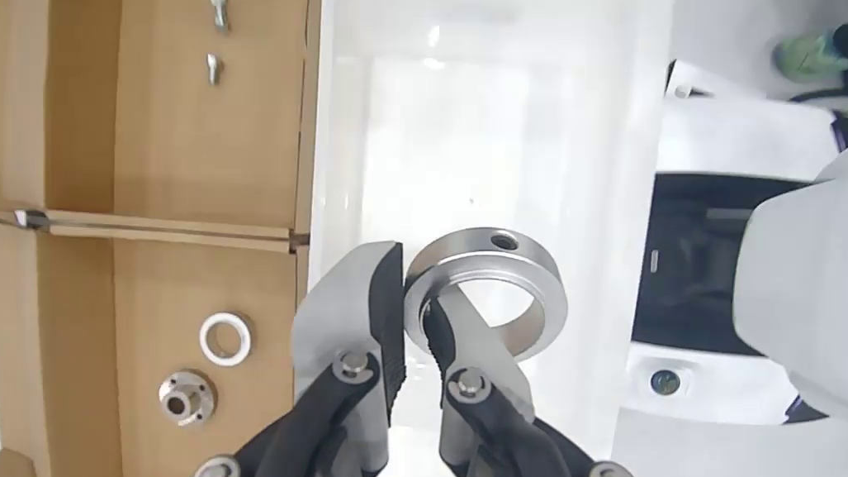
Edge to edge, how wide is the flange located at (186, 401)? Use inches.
2 in

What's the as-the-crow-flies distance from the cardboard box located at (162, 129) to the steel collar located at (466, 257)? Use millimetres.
369 mm

